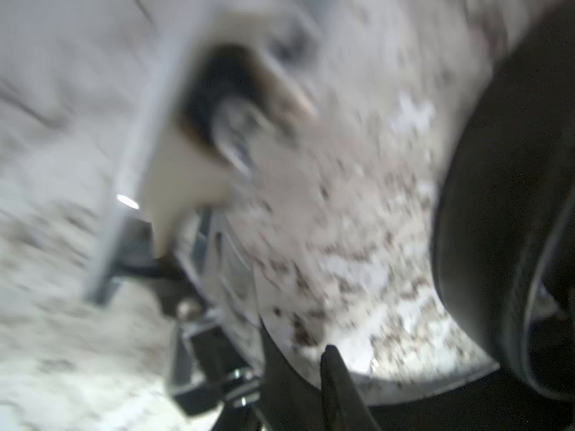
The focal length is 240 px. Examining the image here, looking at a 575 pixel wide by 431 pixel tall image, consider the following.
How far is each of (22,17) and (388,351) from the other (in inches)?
6.22

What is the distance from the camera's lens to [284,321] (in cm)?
9.3

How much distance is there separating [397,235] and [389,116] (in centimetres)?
4.2

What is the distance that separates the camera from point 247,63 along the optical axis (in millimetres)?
63

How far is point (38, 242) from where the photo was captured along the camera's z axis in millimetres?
63

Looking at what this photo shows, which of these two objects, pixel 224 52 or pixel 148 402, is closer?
pixel 224 52

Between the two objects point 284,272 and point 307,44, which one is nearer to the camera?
point 307,44

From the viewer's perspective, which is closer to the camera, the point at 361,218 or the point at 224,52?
the point at 224,52

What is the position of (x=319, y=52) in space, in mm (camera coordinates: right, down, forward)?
(9, -42, 67)

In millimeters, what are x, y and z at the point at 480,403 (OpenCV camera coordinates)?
(107, 97, 131)

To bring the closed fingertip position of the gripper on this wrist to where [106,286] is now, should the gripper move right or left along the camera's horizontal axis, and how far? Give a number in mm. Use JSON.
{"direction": "left", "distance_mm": 54}

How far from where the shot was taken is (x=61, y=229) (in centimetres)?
6.4

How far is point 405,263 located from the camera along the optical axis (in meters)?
0.10

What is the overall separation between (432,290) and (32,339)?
147 mm

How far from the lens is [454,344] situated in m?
0.13

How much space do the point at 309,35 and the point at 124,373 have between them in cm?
11.5

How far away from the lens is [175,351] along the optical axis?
5.5 cm

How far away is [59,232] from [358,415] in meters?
0.09

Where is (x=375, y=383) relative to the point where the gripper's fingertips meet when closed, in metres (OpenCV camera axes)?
(0.045, 0.028, 0.027)

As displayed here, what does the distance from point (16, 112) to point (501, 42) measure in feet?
0.45

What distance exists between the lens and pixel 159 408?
0.09 meters

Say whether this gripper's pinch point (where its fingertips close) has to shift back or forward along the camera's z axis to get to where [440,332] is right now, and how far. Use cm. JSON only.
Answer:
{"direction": "forward", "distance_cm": 2.7}

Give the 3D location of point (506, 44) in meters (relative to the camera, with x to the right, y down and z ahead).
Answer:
(0.072, -0.053, 0.081)

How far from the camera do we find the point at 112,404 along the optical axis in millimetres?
85

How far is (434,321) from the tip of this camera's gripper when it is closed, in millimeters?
76
